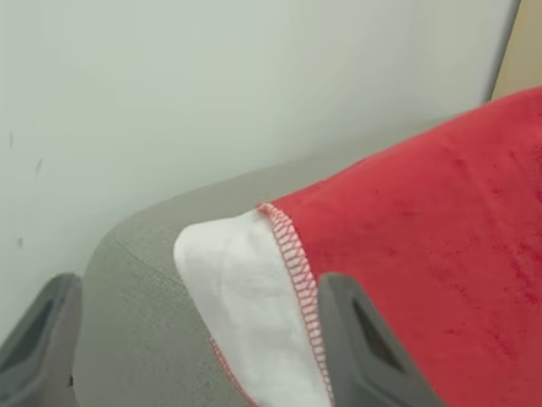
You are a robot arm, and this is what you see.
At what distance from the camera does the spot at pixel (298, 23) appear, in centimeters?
96.8 cm

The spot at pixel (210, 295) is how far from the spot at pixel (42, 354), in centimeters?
10.9 cm

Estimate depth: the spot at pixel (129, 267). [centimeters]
56.5 cm

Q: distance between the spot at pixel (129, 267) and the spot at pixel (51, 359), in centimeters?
48.9 cm

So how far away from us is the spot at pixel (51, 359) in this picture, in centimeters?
8.8 cm

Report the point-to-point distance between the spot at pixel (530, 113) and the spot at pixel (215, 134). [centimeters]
71.2 cm

